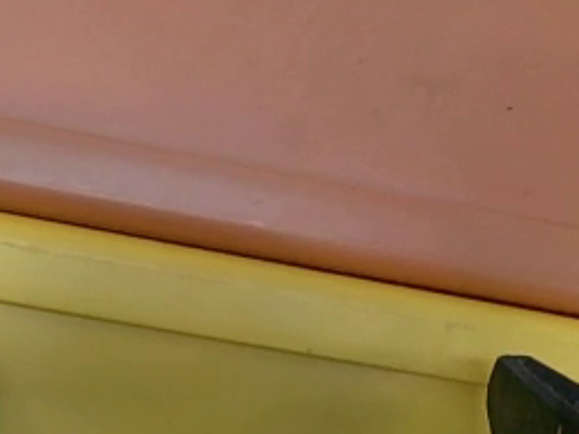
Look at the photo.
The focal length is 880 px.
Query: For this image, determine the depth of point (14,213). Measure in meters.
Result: About 0.151 m
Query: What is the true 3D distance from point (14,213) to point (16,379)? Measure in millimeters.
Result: About 29 mm
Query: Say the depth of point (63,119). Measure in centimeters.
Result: About 15.3 cm
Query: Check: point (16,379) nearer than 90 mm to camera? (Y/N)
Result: N
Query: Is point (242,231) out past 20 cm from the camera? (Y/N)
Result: N
